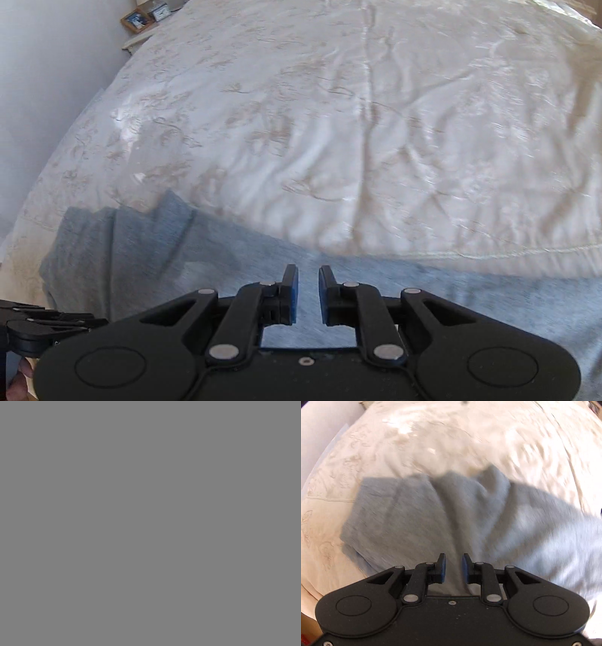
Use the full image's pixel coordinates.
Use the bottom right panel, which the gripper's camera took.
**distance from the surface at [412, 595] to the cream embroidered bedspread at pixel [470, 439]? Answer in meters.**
Approx. 0.353 m.

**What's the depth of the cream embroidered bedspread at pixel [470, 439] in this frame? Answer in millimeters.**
Approx. 302 mm.

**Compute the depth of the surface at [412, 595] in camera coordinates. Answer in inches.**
Approx. 2.4 in.

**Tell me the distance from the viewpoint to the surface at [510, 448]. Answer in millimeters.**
Approx. 287 mm.

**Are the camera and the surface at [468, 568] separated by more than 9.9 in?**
No.

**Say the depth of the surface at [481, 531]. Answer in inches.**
Approx. 8.8 in.

